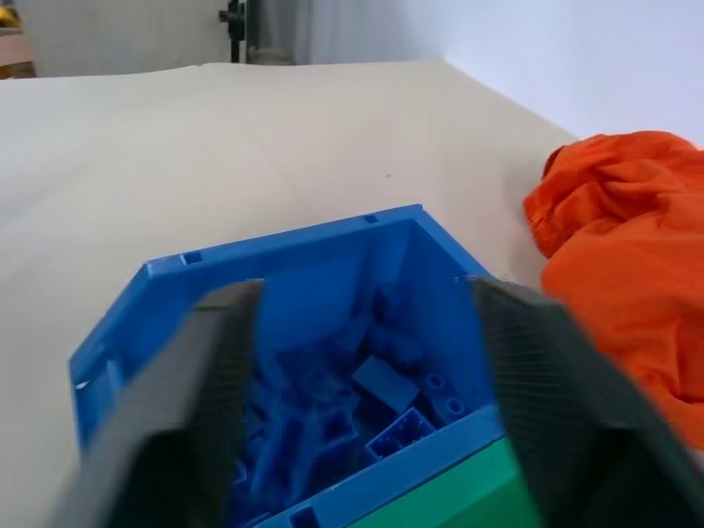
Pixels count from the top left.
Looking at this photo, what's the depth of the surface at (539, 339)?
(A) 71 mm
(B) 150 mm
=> (A) 71 mm
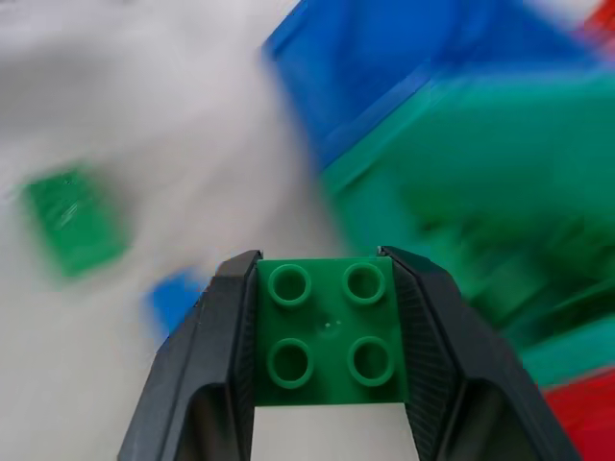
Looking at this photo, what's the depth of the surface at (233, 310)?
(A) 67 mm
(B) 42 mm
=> (A) 67 mm
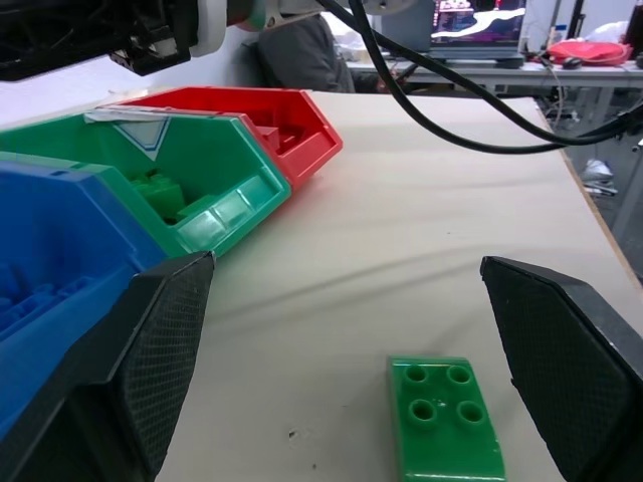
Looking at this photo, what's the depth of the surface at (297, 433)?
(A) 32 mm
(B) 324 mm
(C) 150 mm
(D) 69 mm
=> (C) 150 mm
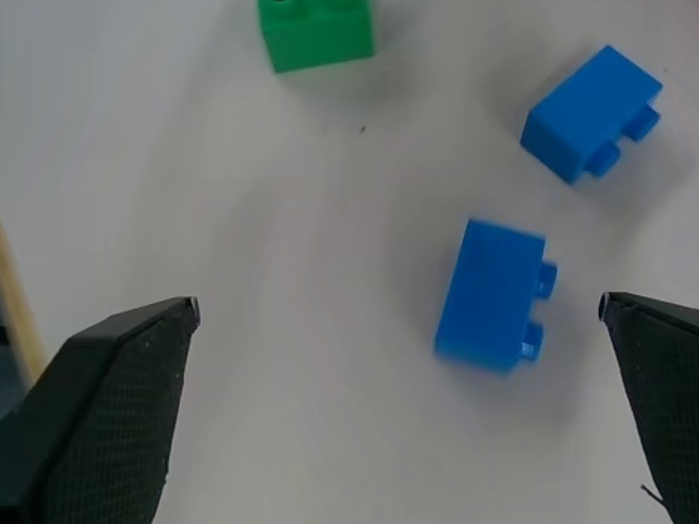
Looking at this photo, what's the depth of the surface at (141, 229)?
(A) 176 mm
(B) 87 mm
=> (A) 176 mm
